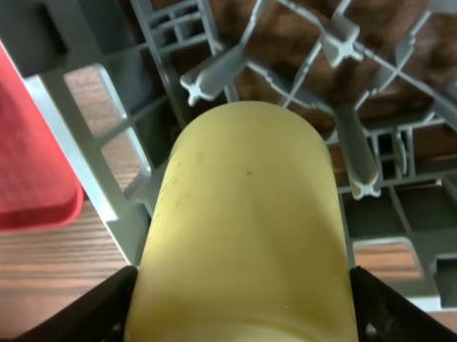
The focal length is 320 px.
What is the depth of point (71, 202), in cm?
27.2
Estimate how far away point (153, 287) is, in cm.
7.4
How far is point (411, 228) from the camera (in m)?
0.170
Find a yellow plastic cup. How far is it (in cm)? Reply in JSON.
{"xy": [242, 279], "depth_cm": 6.8}
